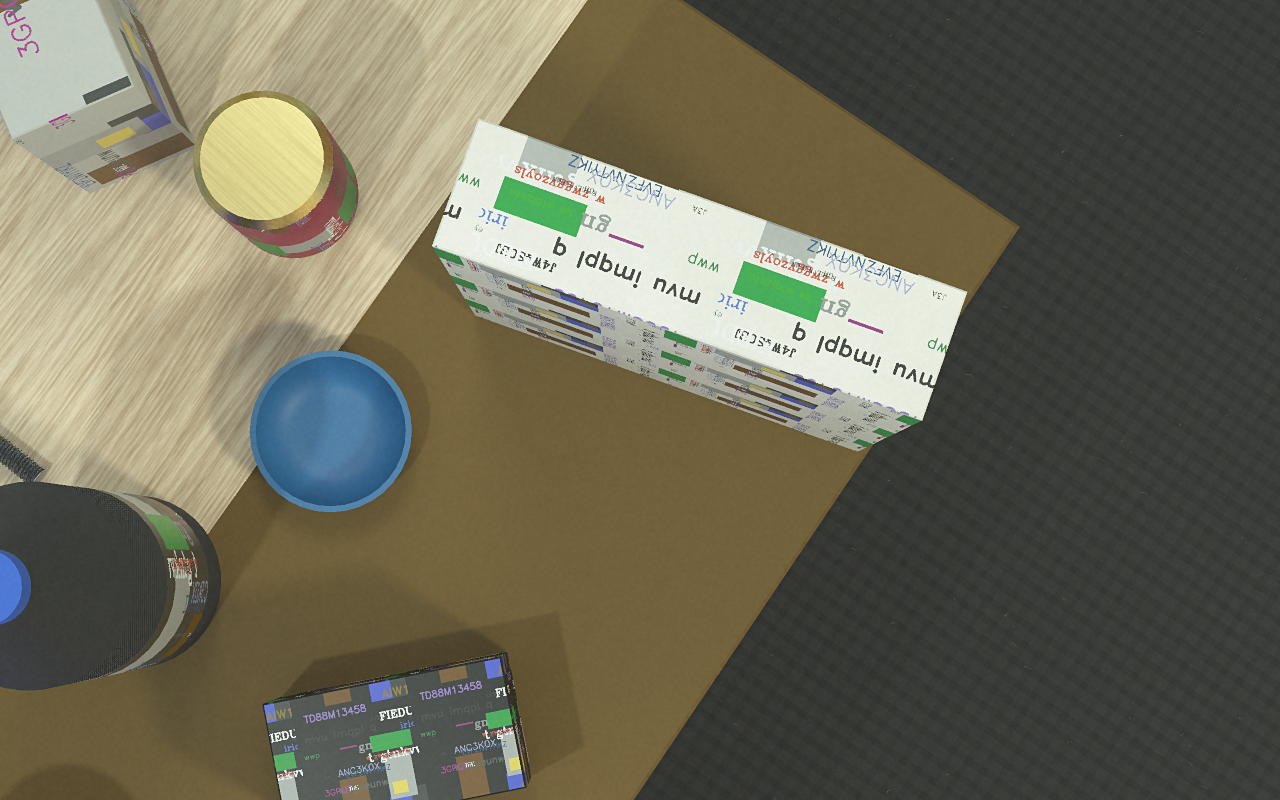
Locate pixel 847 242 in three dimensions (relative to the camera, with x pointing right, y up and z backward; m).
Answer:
(0.107, 0.081, -1.334)

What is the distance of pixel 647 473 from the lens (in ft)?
4.350

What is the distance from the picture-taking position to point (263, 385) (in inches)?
52.24

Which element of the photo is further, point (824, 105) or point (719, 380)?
point (824, 105)

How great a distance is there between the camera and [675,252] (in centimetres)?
103.7

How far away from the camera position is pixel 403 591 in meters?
1.322

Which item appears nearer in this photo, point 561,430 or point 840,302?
point 840,302

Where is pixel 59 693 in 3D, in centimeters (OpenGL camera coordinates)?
(-29.6, -14.9, -131.8)

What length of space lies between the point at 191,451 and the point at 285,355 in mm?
69

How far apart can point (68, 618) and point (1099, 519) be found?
1.090 meters

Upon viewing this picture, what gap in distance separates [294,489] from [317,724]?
0.129 meters

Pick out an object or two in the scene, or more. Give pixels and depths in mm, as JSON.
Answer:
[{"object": "bowl", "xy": [330, 431], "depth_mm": 1321}]

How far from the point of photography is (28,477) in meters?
1.309

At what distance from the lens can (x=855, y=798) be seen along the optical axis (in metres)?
1.962

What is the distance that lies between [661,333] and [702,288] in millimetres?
35

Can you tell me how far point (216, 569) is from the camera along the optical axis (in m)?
1.308

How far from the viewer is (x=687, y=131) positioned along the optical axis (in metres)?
1.337

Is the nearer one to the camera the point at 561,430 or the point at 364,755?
the point at 364,755
